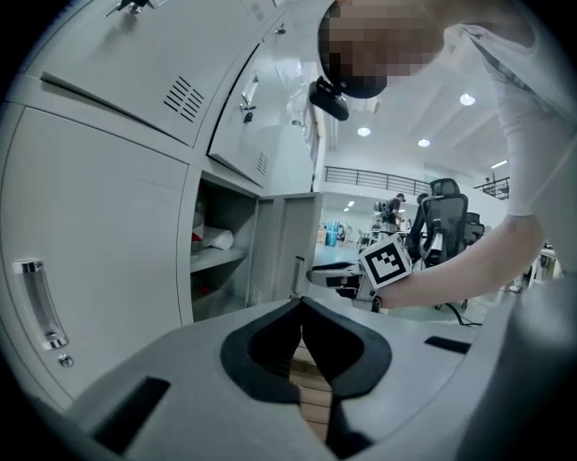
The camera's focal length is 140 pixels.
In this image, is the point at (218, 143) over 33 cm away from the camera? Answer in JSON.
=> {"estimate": false}
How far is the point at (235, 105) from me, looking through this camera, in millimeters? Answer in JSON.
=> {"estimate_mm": 237}
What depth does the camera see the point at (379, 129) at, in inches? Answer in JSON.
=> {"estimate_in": 163}
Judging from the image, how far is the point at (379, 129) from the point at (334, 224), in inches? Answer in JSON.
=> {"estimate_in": 169}
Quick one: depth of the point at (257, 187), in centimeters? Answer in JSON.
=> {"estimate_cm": 44}
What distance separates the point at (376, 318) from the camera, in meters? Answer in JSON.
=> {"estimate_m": 0.06}
